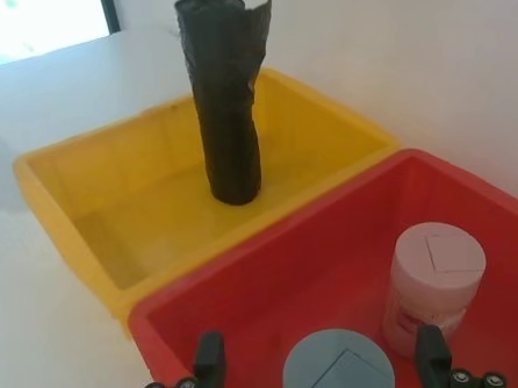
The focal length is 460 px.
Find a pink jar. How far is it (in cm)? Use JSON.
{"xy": [432, 280], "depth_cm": 24.2}
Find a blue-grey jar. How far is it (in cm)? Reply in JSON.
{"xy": [339, 382], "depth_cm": 20.0}
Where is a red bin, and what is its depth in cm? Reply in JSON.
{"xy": [277, 263], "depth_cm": 29.7}
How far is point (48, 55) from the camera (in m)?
0.616
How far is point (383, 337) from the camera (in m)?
0.308
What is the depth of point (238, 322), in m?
0.302
